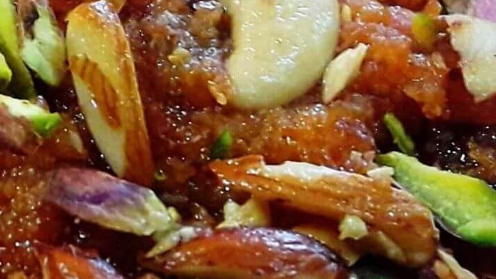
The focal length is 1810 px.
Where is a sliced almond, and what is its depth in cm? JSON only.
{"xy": [340, 203], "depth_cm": 17.7}
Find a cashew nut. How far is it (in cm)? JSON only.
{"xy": [265, 12], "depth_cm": 19.4}
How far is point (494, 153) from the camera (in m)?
0.190
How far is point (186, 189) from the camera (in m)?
0.184
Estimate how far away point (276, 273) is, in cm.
17.3
